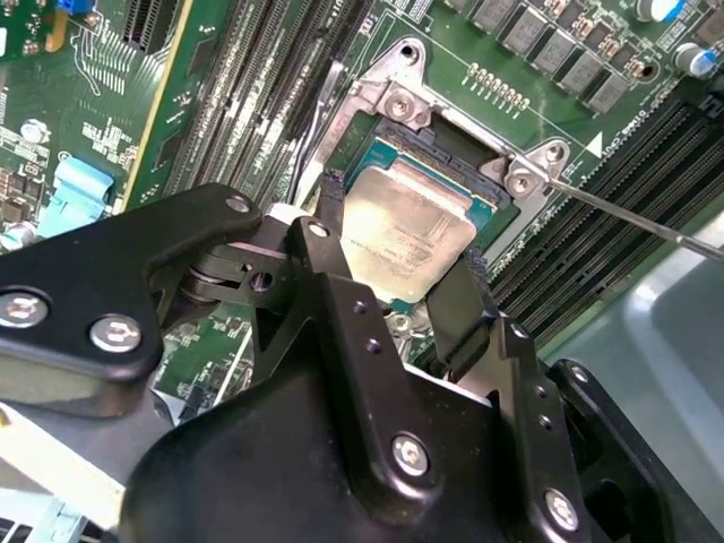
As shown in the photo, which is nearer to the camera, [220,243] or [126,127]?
[220,243]

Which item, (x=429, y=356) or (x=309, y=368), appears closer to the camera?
(x=309, y=368)

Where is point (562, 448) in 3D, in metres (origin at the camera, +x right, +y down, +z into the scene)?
(0.037, 0.032, 0.081)

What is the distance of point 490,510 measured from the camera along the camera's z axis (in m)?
0.069

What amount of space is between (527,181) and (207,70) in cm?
10.2

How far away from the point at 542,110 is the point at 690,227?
72mm

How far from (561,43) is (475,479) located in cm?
11.4

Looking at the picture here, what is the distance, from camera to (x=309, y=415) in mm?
67

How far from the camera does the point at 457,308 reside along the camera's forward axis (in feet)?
0.454

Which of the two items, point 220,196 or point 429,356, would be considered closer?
point 220,196

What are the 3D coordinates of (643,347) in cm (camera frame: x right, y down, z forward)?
(10.1, 2.8, 15.9)

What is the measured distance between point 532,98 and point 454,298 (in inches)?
2.54

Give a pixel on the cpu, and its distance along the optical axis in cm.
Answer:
(402, 226), 14.3 cm

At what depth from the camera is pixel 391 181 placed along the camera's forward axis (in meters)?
0.135

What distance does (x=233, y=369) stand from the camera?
20.9 centimetres

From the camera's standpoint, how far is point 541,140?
14.0cm

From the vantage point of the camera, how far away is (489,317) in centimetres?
12.5

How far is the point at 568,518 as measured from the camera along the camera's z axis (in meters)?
0.066
